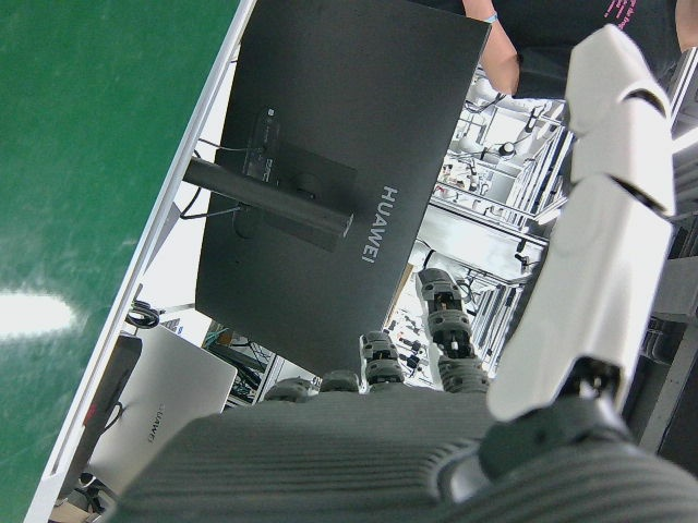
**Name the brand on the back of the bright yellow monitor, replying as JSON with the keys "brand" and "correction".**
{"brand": "HUAWEI", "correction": "The monitor is dark grey or black, not bright yellow."}

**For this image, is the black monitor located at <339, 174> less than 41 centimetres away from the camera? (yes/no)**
No

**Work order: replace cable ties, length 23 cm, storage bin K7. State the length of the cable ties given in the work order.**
23 cm

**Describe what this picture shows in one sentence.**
A robotic hand with white and grey segmented fingers reaches out near a green surface, with the back of a dark monitor, a silver laptop and a person in a dark shirt in a cluttered workspace.

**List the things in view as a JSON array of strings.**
["robotic hand", "monitor", "laptop", "green surface", "person", "cables", "metal racks"]

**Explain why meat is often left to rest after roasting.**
Resting lets the juices settle back through the meat, so less is lost when it is cut.

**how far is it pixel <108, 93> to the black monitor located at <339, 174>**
~44.3 centimetres

